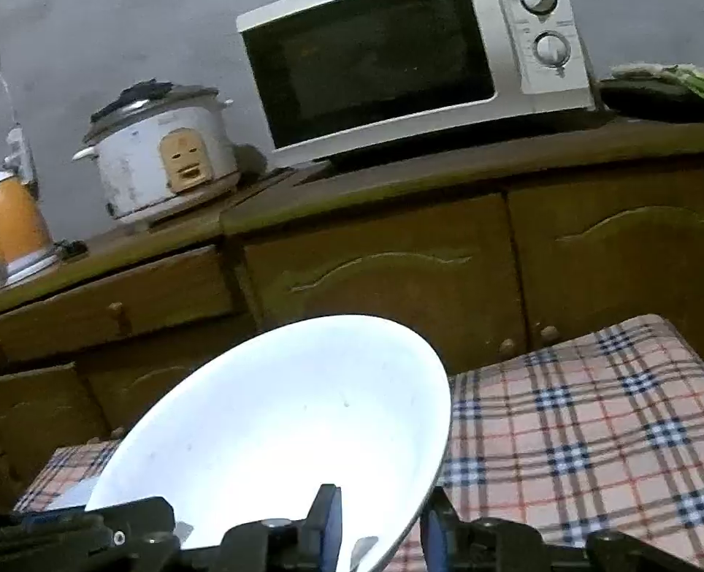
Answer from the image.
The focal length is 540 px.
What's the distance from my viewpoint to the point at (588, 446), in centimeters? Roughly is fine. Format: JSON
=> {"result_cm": 46}
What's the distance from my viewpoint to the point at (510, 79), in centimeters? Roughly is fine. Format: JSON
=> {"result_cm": 67}
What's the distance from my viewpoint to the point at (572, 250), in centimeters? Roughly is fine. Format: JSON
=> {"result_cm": 66}
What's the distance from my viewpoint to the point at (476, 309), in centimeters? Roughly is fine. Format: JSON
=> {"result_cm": 71}
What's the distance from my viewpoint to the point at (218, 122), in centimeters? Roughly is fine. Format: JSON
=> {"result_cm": 97}
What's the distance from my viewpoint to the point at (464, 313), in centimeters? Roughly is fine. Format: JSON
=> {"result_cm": 72}
